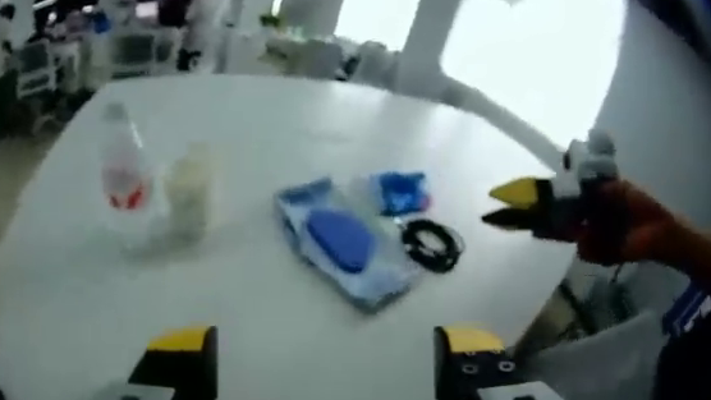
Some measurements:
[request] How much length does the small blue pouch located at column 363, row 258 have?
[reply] ~21.7 cm
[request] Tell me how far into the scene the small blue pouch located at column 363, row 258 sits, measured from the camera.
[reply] ~34.5 cm
